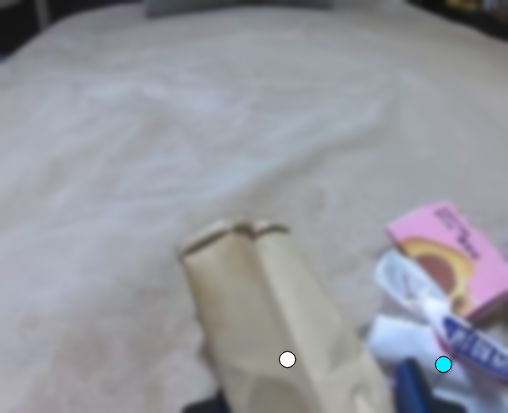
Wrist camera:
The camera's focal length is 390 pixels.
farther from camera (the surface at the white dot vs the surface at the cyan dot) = surface at the cyan dot
